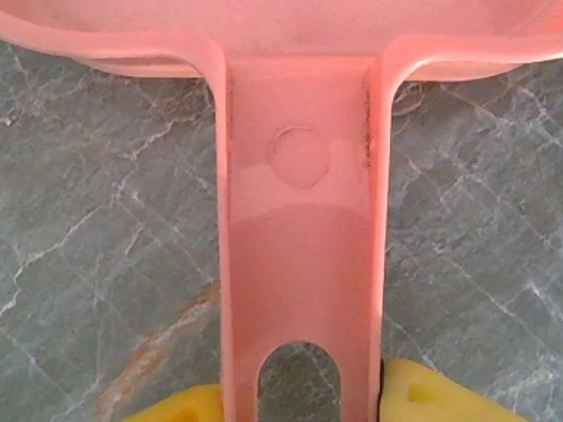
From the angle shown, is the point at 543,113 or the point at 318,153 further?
the point at 543,113

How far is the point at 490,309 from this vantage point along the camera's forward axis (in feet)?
0.394

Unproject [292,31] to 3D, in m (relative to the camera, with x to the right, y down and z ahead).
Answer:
(0.002, -0.037, 0.119)

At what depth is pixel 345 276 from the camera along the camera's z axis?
0.089 meters

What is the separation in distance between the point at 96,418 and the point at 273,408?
37 mm

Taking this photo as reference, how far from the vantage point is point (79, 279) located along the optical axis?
12.0cm

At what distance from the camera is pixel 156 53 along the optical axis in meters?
0.085

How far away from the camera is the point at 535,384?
4.73 inches

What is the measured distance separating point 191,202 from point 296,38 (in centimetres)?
4.1

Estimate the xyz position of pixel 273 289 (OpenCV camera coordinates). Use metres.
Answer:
(-0.001, 0.012, 0.089)

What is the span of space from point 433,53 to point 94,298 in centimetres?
8.2

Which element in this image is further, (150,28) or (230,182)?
(150,28)

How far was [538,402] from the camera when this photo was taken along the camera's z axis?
0.120 metres

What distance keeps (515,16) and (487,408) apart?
82 millimetres

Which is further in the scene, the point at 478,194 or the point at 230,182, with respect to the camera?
the point at 478,194

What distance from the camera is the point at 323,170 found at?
3.52 inches

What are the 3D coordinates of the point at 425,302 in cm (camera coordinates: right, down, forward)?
(3.0, 1.9, 12.0)

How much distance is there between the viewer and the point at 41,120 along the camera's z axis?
0.120 m

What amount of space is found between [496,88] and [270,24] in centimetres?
4.9

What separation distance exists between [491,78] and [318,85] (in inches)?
1.94

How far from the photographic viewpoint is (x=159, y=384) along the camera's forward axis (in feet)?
0.393
